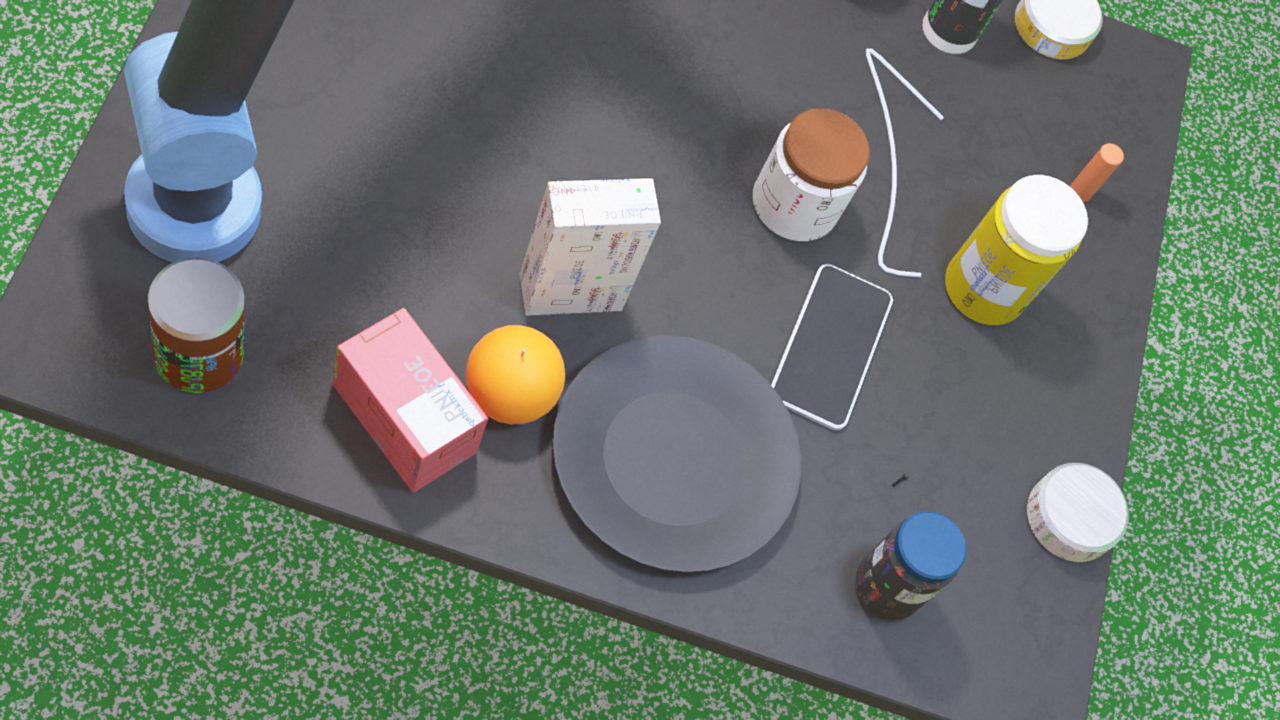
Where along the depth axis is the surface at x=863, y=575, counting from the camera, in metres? Around 1.51 meters
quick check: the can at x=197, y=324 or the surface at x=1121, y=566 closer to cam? The can at x=197, y=324
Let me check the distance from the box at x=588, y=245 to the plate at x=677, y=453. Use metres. Around 0.21 meters
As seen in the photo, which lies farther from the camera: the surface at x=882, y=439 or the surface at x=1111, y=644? The surface at x=1111, y=644
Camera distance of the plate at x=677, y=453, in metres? Around 1.55 meters
